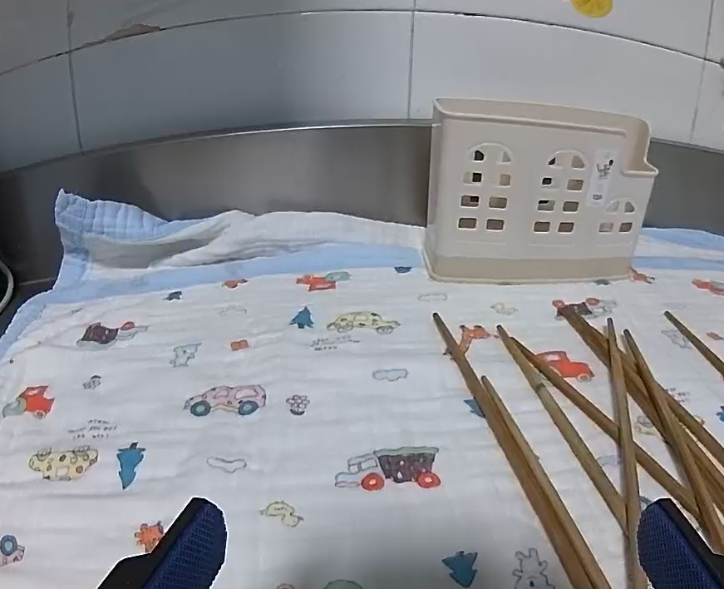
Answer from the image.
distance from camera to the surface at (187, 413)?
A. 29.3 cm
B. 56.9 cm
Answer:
A
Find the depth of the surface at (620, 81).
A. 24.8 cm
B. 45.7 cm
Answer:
B
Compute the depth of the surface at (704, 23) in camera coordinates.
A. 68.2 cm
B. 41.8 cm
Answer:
B
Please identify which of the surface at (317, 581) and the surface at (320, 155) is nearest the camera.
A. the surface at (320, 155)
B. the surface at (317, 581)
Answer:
B
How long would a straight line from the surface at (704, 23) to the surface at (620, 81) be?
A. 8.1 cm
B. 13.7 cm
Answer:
B
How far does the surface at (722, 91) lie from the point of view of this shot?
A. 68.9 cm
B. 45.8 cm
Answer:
B
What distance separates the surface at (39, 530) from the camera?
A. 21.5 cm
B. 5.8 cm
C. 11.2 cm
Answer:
A
